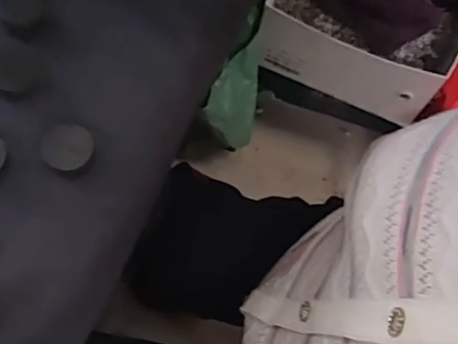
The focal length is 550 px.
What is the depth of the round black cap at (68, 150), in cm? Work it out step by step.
Endpoints: (41, 150), (95, 150)
Actual size ≈ 3.5 cm
Size in pixels = 95 - 41 = 54 px
Depth = focal length · actual size / size in pixels = 550 · 3.5 / 54 = 35.6 cm
